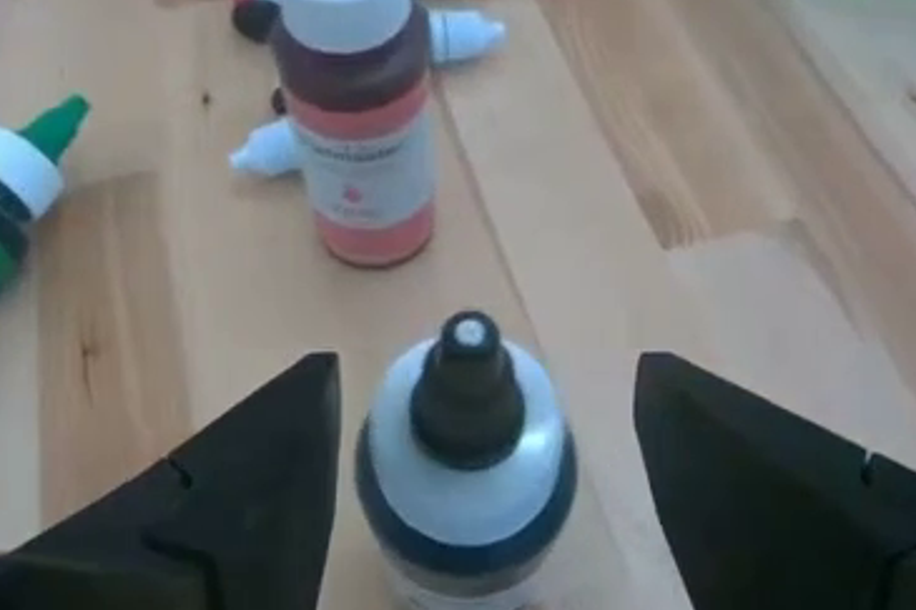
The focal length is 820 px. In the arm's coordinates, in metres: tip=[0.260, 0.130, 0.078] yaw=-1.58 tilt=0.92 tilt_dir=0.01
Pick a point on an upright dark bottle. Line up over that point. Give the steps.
Upright dark bottle: pixel (463, 463)
Spot straight below the gripper: (488, 395)
Error right in the image: about -0.004 m
Error up in the image: about -0.007 m
Image right, in the arm's axes = (cos(yaw), sin(yaw)) = (cos(-1.58), sin(-1.58)) = (-0.009, -1.000)
Image up, in the arm's axes = (-sin(yaw), cos(yaw)) = (1.000, -0.009)
Move = error right * image right + error up * image up = -0.004 * (-0.009, -1.000) + (-0.007) * (1.000, -0.009) = (-0.007, 0.004) m
Target = tip + move = (0.260, 0.130) + (-0.007, 0.004) = (0.253, 0.134) m
Distance to move = sqrt((-0.007)^2 + 0.004^2) = 0.008 m
Lined up before the move (within 0.02 m)? 0.008 < 0.02, so yes
